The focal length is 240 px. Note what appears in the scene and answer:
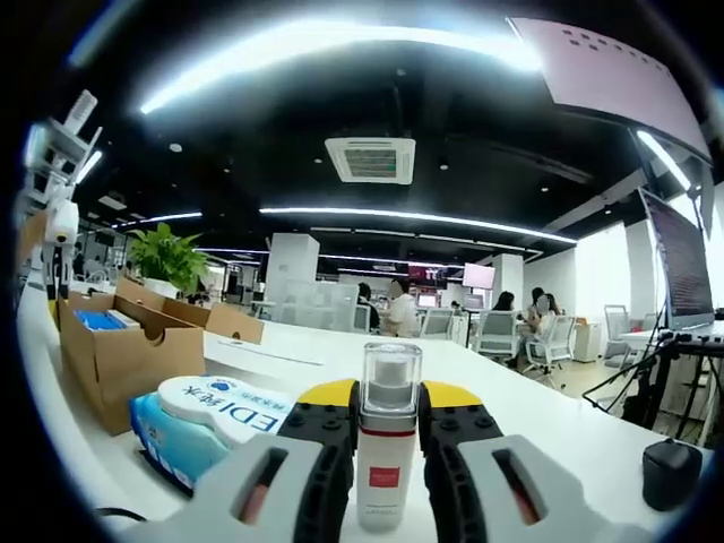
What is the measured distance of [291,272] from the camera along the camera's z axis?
4877mm

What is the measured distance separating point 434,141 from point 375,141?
2.240 ft

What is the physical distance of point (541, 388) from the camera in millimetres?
337

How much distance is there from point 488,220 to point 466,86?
2751mm

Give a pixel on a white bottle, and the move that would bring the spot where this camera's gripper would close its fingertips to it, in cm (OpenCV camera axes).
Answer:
(386, 453), offset (-0.9, 2.6, -4.0)

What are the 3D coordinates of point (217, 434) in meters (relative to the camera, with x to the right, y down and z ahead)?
(-0.093, 0.090, 0.088)

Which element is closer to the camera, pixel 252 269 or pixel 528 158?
pixel 528 158

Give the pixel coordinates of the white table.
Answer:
(565, 424)

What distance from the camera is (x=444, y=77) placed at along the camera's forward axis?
4.793 ft

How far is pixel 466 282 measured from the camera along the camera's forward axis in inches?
131.15

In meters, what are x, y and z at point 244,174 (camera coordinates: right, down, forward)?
(-2.066, -1.528, 2.944)

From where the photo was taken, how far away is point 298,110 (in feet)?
6.19

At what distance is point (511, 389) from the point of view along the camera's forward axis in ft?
1.16

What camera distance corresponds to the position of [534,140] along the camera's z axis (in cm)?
194.9

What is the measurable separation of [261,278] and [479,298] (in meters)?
4.37

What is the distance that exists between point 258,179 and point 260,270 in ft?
7.55

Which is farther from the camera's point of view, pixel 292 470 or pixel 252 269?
pixel 252 269

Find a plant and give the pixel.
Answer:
[163,259]

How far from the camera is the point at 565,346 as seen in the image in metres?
2.16

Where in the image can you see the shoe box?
(108, 352)

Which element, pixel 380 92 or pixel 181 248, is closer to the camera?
pixel 181 248
